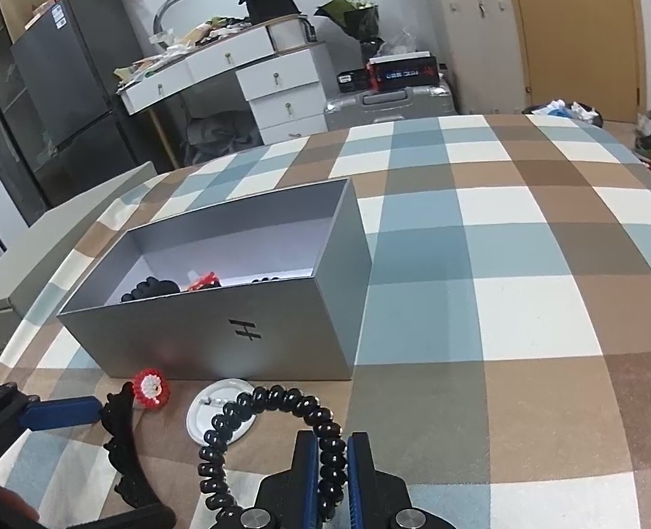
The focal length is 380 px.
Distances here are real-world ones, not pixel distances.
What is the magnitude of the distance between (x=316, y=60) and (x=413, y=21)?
1.982ft

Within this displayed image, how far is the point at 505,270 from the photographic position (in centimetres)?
21.6

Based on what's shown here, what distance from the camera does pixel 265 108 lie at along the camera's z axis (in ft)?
5.25

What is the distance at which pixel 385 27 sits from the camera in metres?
1.66

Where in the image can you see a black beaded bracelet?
[261, 417]

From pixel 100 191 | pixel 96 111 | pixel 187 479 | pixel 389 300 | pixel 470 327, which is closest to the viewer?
pixel 187 479

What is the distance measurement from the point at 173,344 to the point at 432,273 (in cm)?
15.8

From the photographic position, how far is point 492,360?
16.6 centimetres

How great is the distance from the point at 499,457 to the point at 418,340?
0.08m

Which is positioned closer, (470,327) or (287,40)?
(470,327)

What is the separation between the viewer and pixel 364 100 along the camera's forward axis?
4.232ft

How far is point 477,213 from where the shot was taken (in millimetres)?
276

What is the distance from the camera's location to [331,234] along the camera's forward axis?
0.17m

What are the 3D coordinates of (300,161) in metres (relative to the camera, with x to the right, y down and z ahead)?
(-0.032, -0.134, 0.479)

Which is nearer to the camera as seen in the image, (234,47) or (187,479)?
(187,479)

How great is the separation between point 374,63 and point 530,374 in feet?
4.32

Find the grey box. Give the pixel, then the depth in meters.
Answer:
[224, 337], 0.178 meters

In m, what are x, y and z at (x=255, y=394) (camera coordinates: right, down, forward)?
(-0.025, 0.045, 0.125)

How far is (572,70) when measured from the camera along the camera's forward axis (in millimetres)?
1539
